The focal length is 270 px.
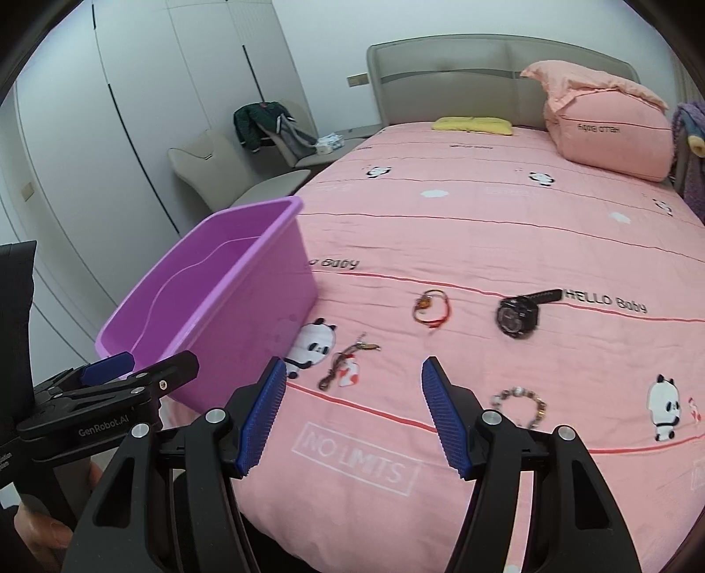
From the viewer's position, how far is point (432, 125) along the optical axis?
127.4 centimetres

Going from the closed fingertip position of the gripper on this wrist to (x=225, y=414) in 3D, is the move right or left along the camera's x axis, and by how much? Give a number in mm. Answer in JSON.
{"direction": "left", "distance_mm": 42}

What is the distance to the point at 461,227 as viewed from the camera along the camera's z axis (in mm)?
557

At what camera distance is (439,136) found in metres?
1.156

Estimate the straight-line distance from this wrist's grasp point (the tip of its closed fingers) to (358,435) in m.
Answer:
0.208

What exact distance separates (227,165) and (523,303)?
1466 millimetres

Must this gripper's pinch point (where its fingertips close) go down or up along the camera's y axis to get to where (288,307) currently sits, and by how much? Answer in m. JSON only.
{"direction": "up", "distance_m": 0.026}

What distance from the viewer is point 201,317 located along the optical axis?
0.233 metres

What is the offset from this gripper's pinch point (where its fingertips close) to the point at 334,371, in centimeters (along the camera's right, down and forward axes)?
(-3.0, 6.3, 24.3)

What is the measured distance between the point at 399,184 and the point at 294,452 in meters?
0.777

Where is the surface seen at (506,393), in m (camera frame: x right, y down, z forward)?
(0.186, 0.113, 0.280)

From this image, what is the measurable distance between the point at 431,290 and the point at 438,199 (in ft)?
1.207

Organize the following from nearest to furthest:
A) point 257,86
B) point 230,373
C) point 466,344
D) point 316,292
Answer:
point 230,373 → point 466,344 → point 316,292 → point 257,86

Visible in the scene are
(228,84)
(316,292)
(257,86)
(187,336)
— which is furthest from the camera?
(257,86)

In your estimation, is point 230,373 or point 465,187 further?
point 465,187

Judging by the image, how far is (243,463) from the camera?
6.2 cm

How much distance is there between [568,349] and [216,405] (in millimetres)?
471

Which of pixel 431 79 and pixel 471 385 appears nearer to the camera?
pixel 471 385

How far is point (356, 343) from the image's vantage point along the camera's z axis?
1.312 ft

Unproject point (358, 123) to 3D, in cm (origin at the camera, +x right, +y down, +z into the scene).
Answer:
(2.8, -141.1, 182.4)

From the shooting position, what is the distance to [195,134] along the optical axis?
110.5 centimetres

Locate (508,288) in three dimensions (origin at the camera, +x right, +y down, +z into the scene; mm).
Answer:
(258, -22, 404)

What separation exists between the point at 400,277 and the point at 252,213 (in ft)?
0.961

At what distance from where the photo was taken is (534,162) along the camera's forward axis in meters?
0.768

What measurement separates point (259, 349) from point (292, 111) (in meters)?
1.716

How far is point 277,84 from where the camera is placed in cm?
149.5

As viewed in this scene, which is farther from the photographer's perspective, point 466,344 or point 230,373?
point 466,344
